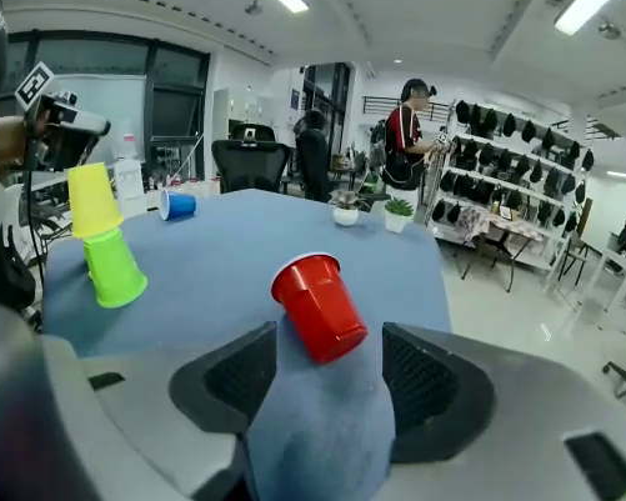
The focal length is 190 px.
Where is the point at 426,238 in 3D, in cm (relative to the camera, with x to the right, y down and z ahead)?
(28.9, -2.9, 43.1)

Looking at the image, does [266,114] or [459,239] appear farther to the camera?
[266,114]

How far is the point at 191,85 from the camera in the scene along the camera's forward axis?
6.944ft

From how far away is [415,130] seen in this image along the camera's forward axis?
3.869ft

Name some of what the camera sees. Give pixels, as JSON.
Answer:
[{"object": "mouth-down green cup", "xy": [118, 267]}]

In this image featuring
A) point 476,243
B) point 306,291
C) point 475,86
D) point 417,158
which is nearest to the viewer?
point 306,291

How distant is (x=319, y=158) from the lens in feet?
3.047

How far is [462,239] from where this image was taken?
1857 millimetres

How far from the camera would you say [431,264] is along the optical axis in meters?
0.319

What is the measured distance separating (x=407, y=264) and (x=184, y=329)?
34.0 centimetres

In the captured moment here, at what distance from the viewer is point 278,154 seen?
118.3cm

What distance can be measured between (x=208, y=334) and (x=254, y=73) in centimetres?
424.8

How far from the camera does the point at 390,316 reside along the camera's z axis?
8.16 inches

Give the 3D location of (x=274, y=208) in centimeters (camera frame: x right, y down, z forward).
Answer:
(-11.6, -12.5, 54.7)

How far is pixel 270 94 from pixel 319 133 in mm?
3538

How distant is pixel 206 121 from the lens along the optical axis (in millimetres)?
2487

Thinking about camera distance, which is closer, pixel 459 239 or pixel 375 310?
pixel 375 310

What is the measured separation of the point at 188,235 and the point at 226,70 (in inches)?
141.77
